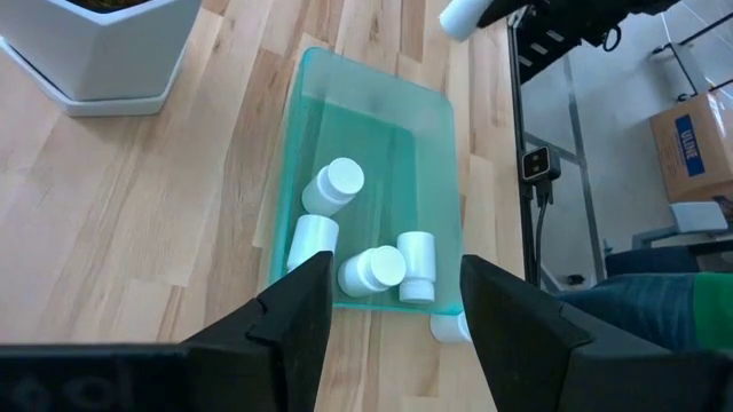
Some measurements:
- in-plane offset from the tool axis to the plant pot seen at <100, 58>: left: 19.3 cm and up: 6.6 cm
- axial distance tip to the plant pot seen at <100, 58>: 17.2 cm
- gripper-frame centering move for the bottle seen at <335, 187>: left: 4.1 cm and down: 3.8 cm
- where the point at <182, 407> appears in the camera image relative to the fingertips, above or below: below
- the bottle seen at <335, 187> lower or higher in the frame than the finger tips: higher
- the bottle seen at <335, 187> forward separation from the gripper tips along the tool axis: 21.9 cm
